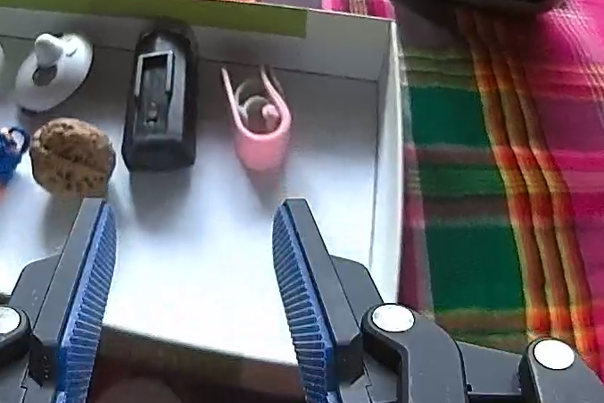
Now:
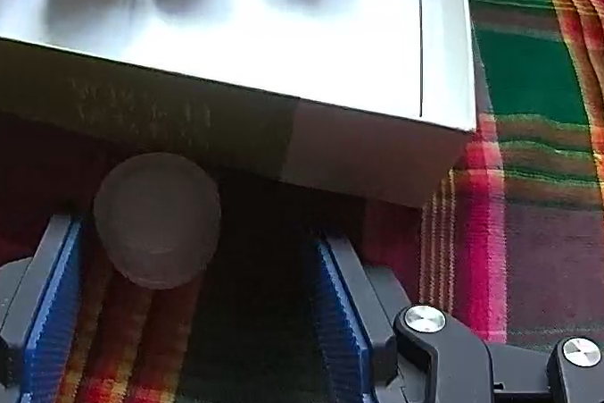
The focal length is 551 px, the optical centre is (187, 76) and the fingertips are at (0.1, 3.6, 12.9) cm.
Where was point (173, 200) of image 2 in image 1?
out of view
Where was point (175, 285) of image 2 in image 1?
out of view
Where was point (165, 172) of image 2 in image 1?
[141, 391]
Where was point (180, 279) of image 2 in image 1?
out of view
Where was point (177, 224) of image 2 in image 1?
out of view
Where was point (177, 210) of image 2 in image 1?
out of view
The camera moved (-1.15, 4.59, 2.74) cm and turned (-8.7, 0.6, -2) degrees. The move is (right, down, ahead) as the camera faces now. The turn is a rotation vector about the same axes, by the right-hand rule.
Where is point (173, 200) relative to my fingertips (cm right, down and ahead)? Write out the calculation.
Match in image 1: out of view, so can't triangulate
Depth by eye ~ 11.3 cm
Right of the camera = (x - centre x) * depth / focal length = (173 - 187) * 11.3 / 551 = -0.3 cm
Down from the camera = (y - centre y) * depth / focal length = (200 - 76) * 11.3 / 551 = 2.5 cm
From the fingertips = (right, down, depth) - fingertips = (-0.3, 2.5, 11.3) - (0.1, 3.6, 12.9) = (-0.4, -1.1, -1.6) cm
Would closing now pinch that exact spot? maybe
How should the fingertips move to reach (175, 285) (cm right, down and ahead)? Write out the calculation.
Match in image 1: out of view, so can't triangulate
Depth by eye ~ 11.2 cm
Right of the camera ~ -0.3 cm
Down from the camera ~ 4.5 cm
From the fingertips = (right, down, depth) - fingertips = (-0.3, 4.5, 11.2) - (0.1, 3.6, 12.9) = (-0.4, 0.9, -1.7) cm
Would closing now pinch that exact spot? yes
